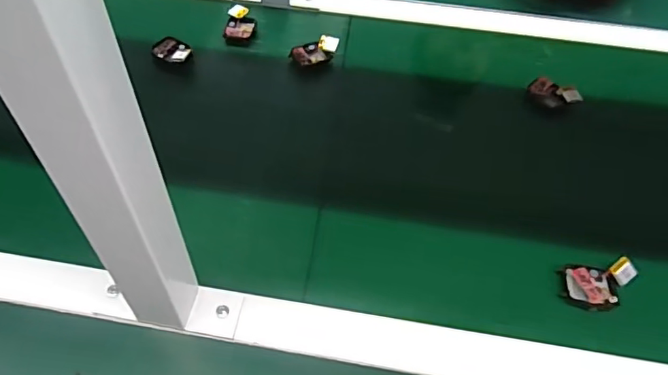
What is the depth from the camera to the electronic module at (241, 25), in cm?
67.6
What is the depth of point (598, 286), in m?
0.454
